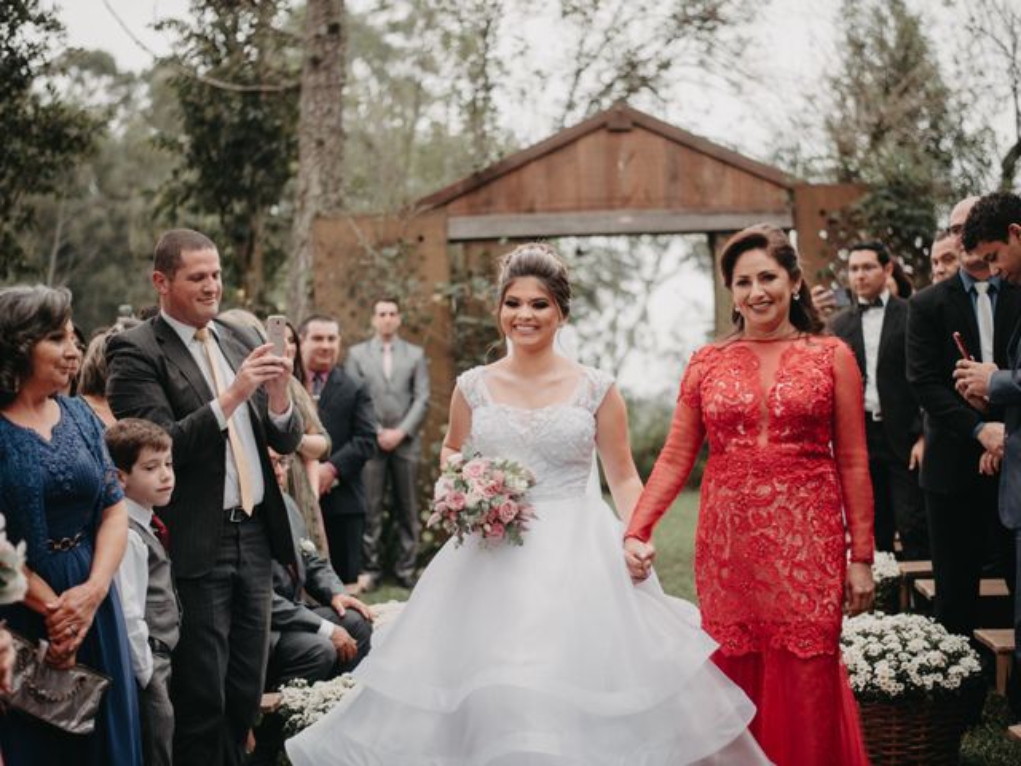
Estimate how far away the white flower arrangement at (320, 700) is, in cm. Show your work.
Endpoints: (281, 715), (351, 673)
Physical span: about 33.4 cm
Span in pixels = sqrt((351 - 281)^2 + (715 - 673)^2) = 82 px
Focal length: about 1200 px
Distance from the camera = focal length * physical span / span in pixels = 1200 * 33.4 / 82 = 488.8 cm
